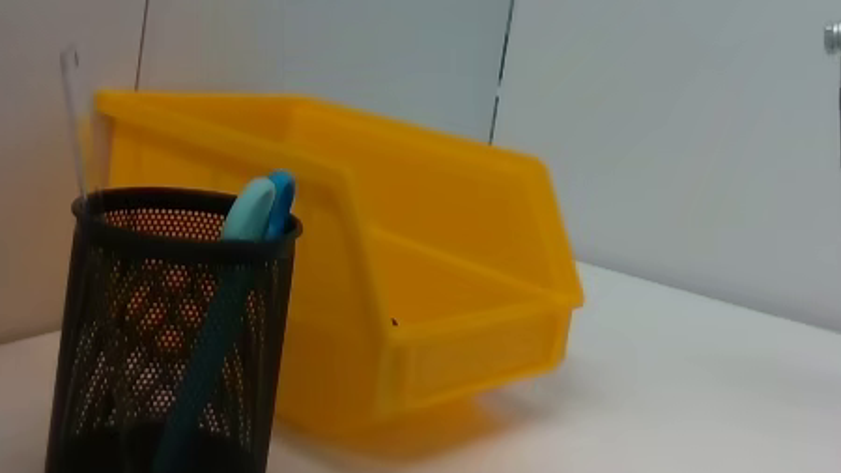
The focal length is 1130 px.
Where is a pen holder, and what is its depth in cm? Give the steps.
Location: (150, 270)
Edge pixels: (60, 350), (277, 373)
Apparent size = √((277 − 60)² + (373 − 350)²) = 218 px
Actual size ≈ 7.6 cm
Distance from the camera = focal length × actual size ÷ apparent size = 1130 × 7.6 ÷ 218 = 39.4 cm
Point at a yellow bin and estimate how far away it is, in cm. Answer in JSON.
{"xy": [438, 288], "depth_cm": 58.8}
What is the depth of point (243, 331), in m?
0.393
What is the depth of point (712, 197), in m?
0.854
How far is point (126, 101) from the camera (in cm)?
56.7
